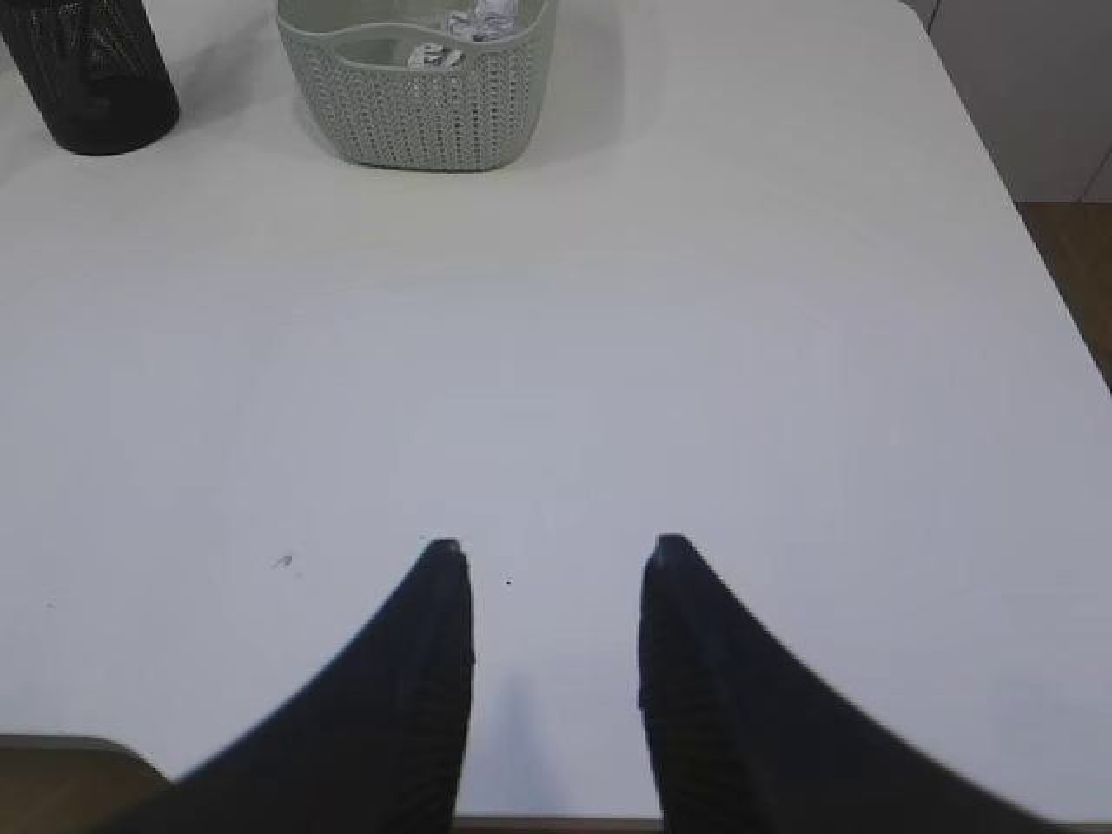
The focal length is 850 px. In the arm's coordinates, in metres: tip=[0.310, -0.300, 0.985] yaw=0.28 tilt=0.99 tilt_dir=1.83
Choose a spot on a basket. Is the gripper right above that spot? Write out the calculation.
Basket: pixel (419, 96)
Spot straight below the gripper: (531, 786)
Offset right in the picture ≈ -0.059 m
Offset up in the picture ≈ 0.344 m
Picture right, in the arm's axes = (cos(yaw), sin(yaw)) = (cos(0.28), sin(0.28)) = (0.961, 0.276)
Picture up, in the arm's axes = (-sin(yaw), cos(yaw)) = (-0.276, 0.961)
Move = offset right × picture right + offset up × picture up = -0.059 × (0.961, 0.276) + 0.344 × (-0.276, 0.961) = (-0.152, 0.314) m
New position = tip + move = (0.310, -0.300) + (-0.152, 0.314) = (0.158, 0.014) m
Distance to move = √((-0.152)² + 0.314²) = 0.349 m
Lined up (within 0.02 m)? 0.349 ≥ 0.02, so no
